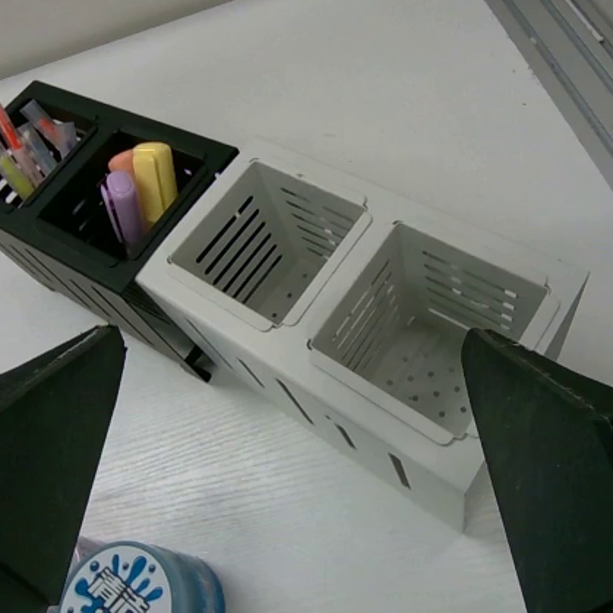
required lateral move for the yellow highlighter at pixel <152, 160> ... Left.
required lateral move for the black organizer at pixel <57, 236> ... Left.
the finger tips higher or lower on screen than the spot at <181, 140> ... Lower.
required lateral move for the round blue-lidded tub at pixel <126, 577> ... Left.
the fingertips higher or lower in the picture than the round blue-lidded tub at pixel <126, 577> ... Higher.
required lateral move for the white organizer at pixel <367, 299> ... Right.
